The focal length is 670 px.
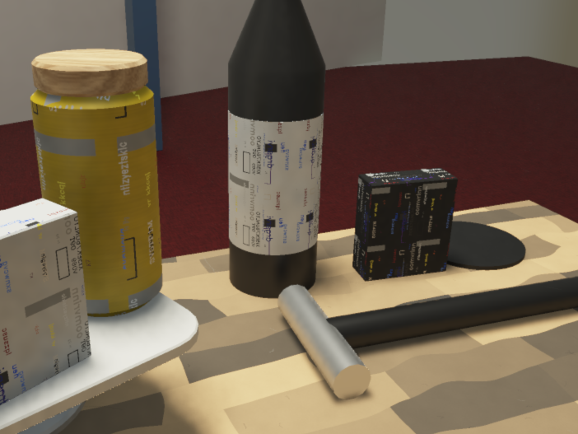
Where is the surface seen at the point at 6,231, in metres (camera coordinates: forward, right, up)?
(0.288, -0.123, -0.006)

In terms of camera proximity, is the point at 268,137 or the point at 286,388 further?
the point at 268,137

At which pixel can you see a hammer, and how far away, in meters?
(420, 321), 0.492 meters

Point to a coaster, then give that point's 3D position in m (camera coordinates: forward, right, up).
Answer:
(483,247), at (0.649, 0.188, -0.029)

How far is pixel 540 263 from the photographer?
0.628m

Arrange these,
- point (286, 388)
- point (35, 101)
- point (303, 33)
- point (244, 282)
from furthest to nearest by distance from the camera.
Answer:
point (244, 282) → point (303, 33) → point (286, 388) → point (35, 101)

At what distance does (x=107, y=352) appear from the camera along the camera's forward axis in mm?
346

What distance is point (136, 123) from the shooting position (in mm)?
342

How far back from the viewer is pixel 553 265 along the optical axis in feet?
2.054

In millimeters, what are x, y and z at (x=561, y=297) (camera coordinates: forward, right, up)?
(532, 216, -64)

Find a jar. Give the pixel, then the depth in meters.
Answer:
[102, 169], 0.339 meters

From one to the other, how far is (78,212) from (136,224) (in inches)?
1.22

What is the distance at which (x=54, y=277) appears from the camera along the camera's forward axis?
31.1 cm

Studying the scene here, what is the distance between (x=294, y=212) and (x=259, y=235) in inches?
1.32

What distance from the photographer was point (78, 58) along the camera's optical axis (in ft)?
1.118

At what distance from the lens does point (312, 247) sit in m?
0.557

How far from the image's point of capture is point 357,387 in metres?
0.435

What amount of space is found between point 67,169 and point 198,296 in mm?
238

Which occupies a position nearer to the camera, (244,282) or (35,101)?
(35,101)

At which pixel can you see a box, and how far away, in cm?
(403,223), 57.4 cm

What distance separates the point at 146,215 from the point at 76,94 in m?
0.076
